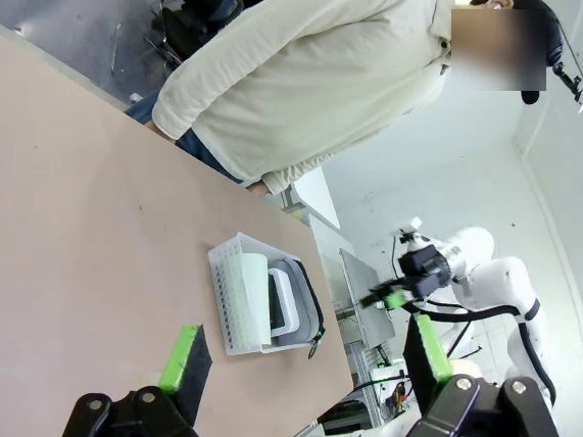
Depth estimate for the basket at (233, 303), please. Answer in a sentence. From the viewpoint of this photo, the basket at (233, 303) is 61.0 cm away.
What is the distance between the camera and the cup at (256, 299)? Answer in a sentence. The depth of the cup at (256, 299) is 61.2 cm.
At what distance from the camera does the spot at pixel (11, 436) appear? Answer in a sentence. The spot at pixel (11, 436) lies at roughly 22.1 cm from the camera.
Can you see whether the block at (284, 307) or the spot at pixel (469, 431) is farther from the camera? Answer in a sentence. Of the block at (284, 307) and the spot at pixel (469, 431), the one sitting further away is the block at (284, 307).
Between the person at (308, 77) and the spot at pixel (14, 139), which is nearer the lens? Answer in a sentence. Comparing how far the spot at pixel (14, 139) and the person at (308, 77) are from the camera, the nearer is the spot at pixel (14, 139).
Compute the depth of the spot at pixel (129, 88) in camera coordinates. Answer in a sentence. From where the picture was taken, the spot at pixel (129, 88) is about 209.1 cm away.
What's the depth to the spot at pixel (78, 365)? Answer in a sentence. The depth of the spot at pixel (78, 365) is 33.1 cm.
